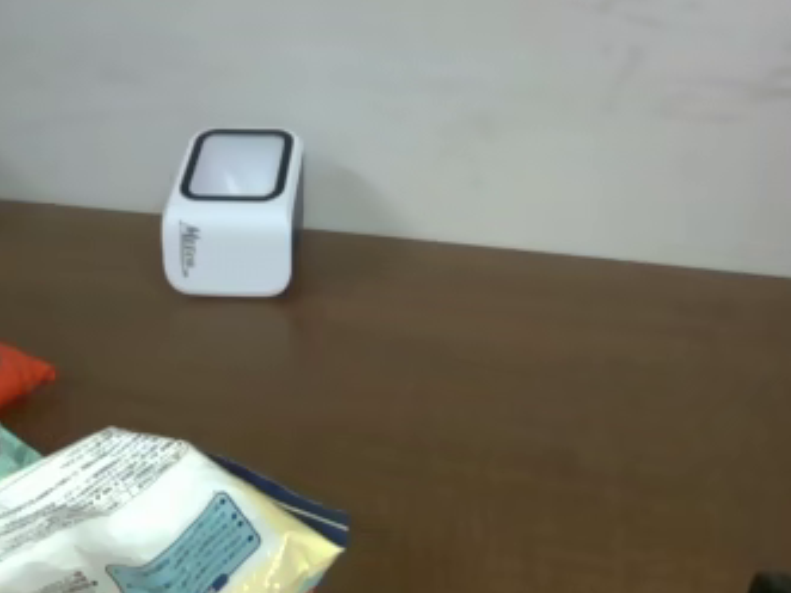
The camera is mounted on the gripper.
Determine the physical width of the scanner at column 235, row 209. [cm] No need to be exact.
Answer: Around 9 cm, I'd say.
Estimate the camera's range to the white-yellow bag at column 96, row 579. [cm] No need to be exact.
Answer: It's 27 cm away.
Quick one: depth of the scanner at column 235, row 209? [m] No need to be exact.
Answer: About 0.53 m.
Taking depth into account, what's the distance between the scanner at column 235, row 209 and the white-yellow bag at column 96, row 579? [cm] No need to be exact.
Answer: Approximately 31 cm.
